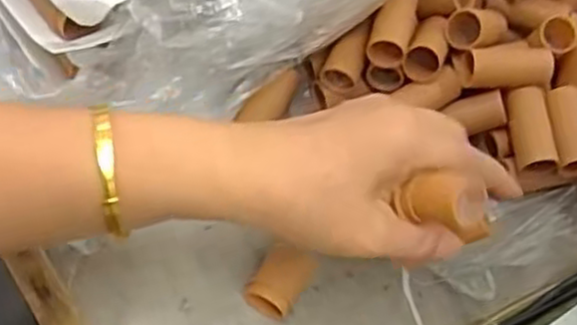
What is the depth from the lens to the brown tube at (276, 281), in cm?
38.6
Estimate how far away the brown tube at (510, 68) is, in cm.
39.3
